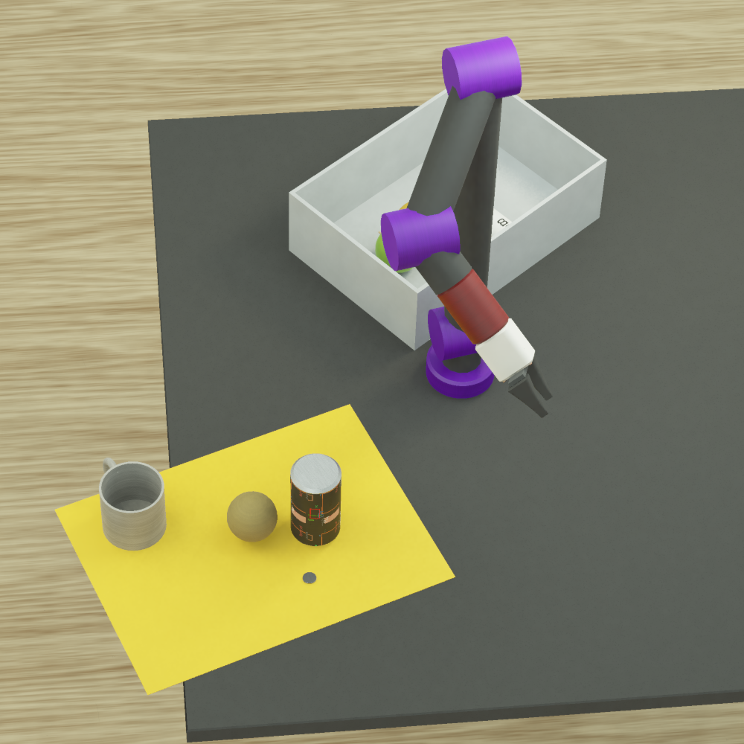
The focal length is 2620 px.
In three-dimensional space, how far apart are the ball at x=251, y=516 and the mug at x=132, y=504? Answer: 0.18m.
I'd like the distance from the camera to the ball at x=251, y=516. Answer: 3.40m.
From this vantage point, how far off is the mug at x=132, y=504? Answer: 3.48m.
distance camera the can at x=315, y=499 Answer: 3.37m.
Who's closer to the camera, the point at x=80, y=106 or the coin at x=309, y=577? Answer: The coin at x=309, y=577.
